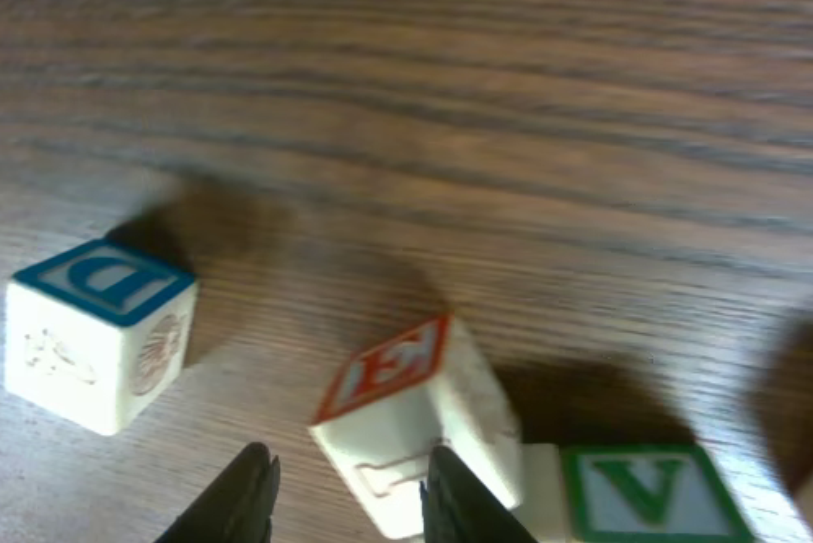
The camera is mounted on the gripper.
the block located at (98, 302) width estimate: 4 cm.
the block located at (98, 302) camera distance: 11 cm.
